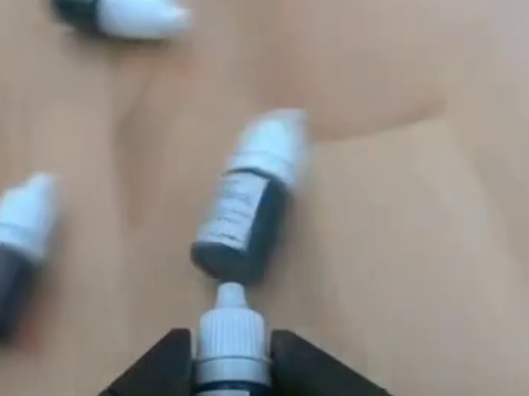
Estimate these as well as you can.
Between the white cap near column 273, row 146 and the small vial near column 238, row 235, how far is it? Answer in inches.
1.1 in
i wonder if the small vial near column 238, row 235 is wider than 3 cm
Nope
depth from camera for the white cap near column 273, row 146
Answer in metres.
0.126 m
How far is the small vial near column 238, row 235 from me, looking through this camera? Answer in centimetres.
11.2 cm
